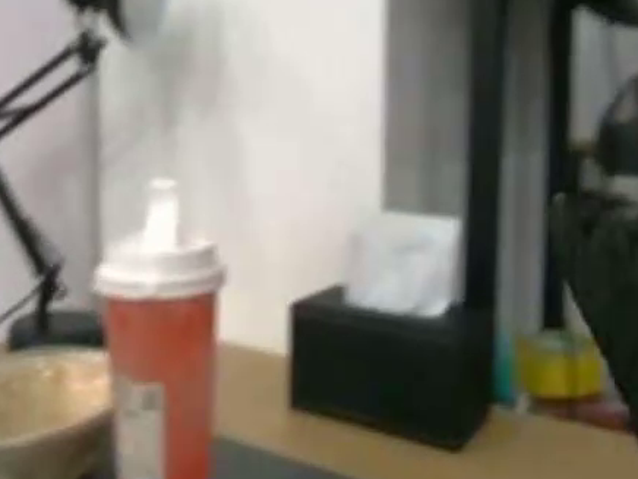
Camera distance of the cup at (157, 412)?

44.8 cm

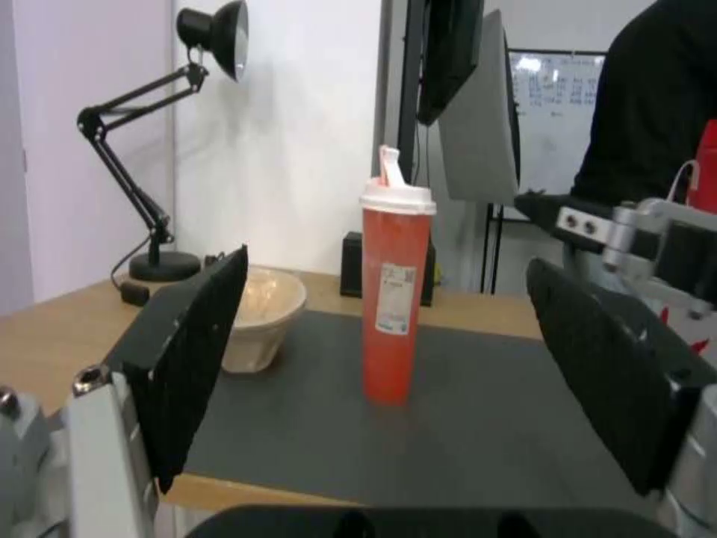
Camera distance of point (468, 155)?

200.6 cm

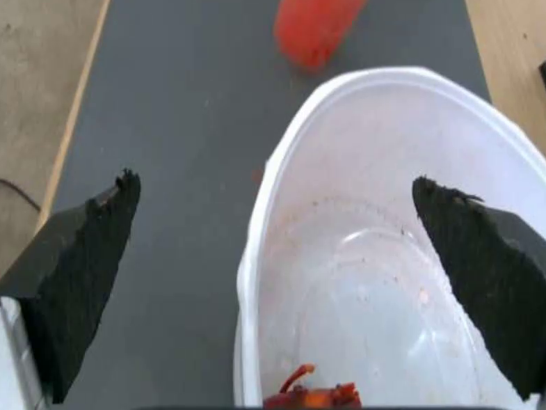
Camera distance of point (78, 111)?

21.5 cm

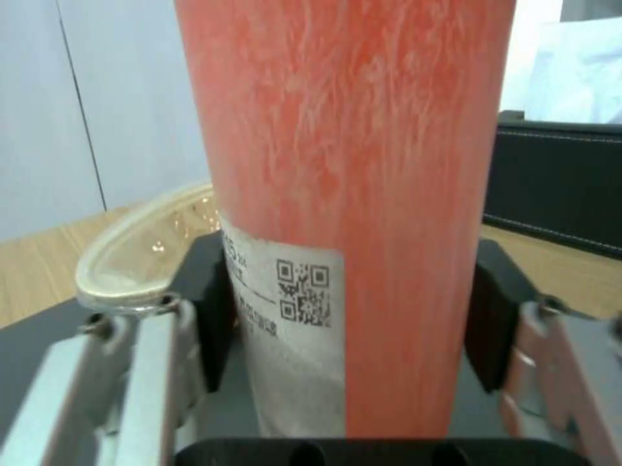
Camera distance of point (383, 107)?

5.3 cm

